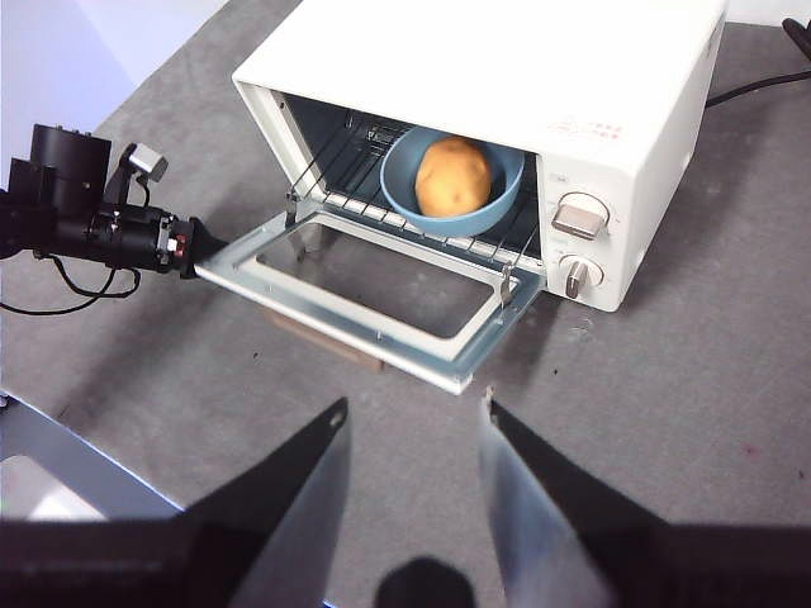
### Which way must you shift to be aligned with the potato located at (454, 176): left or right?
right

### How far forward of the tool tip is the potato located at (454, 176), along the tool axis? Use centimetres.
36 cm

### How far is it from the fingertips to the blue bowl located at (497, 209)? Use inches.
13 in

